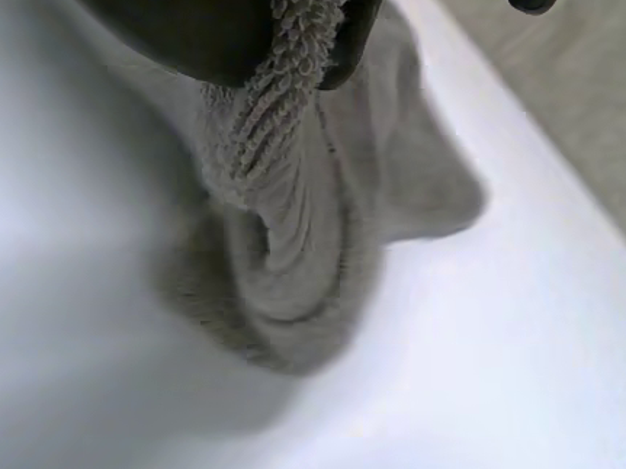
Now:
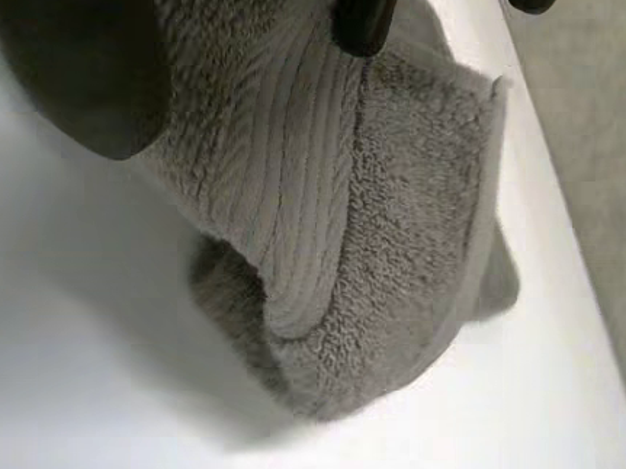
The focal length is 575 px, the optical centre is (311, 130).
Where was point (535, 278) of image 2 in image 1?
[488, 151]
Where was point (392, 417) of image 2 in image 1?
[406, 329]
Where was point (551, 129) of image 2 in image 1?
[456, 10]
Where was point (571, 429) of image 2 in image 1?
[565, 266]
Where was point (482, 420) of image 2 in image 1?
[486, 295]
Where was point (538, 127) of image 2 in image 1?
[443, 13]
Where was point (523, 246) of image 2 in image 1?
[468, 128]
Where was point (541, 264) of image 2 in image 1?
[490, 137]
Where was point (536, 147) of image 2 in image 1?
[448, 32]
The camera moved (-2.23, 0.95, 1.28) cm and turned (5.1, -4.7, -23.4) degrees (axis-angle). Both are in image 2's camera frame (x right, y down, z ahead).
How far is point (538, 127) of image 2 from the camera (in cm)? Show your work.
In image 1: (443, 13)
Lens distortion: small
Without the rotation = (443, 13) rotated by (-5.1, 4.7, 23.4) degrees = (517, 134)
Parallax in x = 517 - 538 = -21 px
Pixels from centre = 517 - 311 = 206 px
Depth = (focal length * move right - pixels from centre * move ahead) / parallax = (575 * (-2.23) - 206 * 1.28) / (-21) = (-1282.25 - 263.68) / (-21) = -1545.93 / (-21) = 73.6 cm
